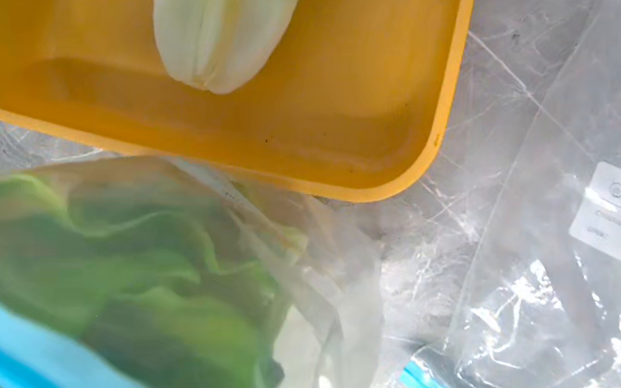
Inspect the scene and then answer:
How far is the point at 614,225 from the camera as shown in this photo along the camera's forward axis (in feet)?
1.096

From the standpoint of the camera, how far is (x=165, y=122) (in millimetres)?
424

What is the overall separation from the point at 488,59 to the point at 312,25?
0.129m

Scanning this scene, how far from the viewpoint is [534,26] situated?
1.147 feet

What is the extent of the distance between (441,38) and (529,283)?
0.166m

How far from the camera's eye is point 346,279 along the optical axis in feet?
1.232

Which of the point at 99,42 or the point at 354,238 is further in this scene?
the point at 99,42

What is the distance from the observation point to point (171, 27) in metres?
0.337

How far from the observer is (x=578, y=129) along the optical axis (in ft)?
1.119

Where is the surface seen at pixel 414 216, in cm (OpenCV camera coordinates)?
(7.5, 1.5, 37.2)

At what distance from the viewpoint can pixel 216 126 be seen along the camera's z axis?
0.414 metres

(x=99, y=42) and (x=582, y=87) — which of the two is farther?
(x=99, y=42)

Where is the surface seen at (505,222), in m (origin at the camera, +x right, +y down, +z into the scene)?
(0.134, 0.018, 0.354)

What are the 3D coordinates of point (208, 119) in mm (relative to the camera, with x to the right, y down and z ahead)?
(-78, -55, 415)

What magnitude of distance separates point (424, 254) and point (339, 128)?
0.343ft

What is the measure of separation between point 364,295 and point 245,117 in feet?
0.502

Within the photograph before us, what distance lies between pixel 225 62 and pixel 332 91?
0.082 metres

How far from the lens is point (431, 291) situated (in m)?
0.368

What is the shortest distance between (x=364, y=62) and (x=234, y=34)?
97 mm

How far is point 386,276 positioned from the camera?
376 millimetres
